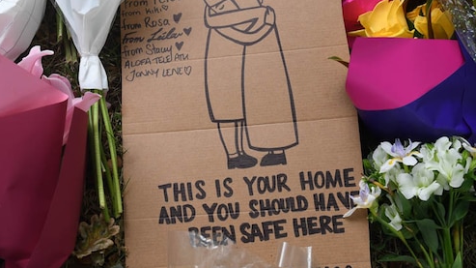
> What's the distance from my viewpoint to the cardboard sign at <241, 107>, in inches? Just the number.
55.9
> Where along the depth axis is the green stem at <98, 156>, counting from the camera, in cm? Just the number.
139.2
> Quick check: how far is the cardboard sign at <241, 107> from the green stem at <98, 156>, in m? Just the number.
0.234
